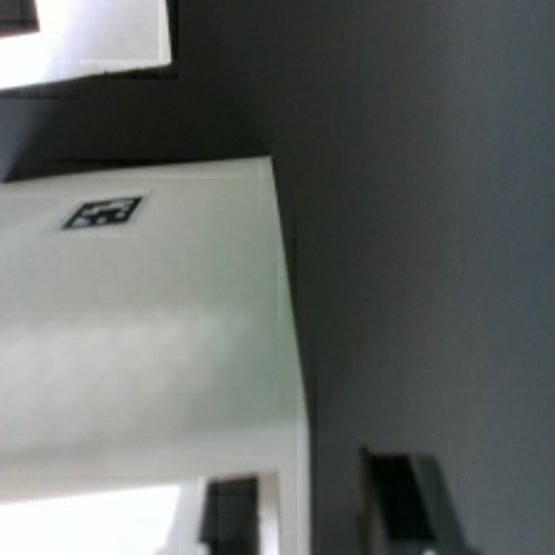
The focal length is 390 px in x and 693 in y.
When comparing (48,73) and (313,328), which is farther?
(313,328)

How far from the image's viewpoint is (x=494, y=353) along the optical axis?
19.6 cm

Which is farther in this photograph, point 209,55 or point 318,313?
point 318,313

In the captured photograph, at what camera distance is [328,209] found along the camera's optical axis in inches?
6.95

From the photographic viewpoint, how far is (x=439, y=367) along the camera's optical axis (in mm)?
196

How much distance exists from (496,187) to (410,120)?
0.151 feet

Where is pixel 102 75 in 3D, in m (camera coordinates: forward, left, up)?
(0.159, 0.072, 0.045)

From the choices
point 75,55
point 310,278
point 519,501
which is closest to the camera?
point 75,55

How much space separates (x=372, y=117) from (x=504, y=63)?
59 mm

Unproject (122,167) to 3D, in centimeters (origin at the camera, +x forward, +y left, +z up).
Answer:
(16.6, 6.7, 2.5)

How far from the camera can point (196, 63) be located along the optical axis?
161mm

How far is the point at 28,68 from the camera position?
154mm

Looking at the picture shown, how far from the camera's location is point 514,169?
180 mm

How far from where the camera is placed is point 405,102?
17.1cm

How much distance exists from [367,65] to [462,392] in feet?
0.346

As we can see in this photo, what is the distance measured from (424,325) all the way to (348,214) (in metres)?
0.051

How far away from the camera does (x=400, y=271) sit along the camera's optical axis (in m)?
0.184

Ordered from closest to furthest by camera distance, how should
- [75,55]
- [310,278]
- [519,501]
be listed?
[75,55] < [310,278] < [519,501]

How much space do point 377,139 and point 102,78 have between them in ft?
0.381

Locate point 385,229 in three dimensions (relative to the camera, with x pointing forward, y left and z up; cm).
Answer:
(18.0, -4.8, 1.1)

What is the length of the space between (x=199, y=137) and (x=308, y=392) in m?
0.086

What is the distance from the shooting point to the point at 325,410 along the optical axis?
7.70 inches

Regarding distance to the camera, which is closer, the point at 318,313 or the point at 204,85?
the point at 204,85
